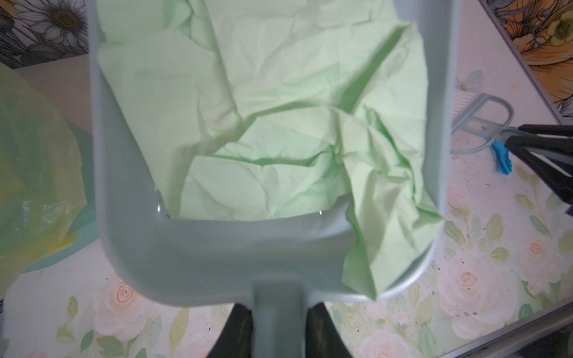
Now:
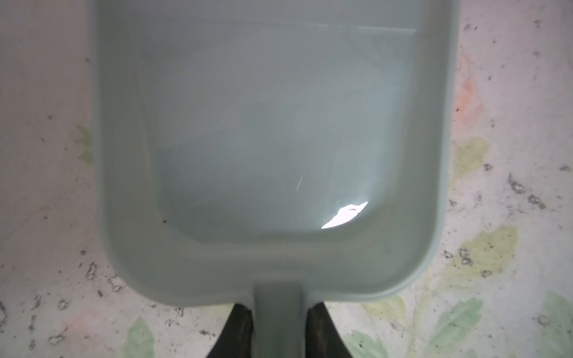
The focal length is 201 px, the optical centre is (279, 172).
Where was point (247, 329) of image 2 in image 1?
on the gripper
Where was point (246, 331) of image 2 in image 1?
on the gripper
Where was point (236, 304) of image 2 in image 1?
on the gripper
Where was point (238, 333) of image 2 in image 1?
on the gripper
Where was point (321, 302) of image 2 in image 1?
on the gripper
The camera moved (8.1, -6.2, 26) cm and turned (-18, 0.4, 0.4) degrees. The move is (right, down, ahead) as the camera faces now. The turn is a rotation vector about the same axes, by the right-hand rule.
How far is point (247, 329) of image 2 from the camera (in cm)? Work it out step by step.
Match in image 1: it moves with the camera, so can't triangulate
Depth by eye ~ 6.9 cm
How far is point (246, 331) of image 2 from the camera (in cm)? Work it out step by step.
Match in image 1: it moves with the camera, so can't triangulate
Depth by eye ~ 6.9 cm
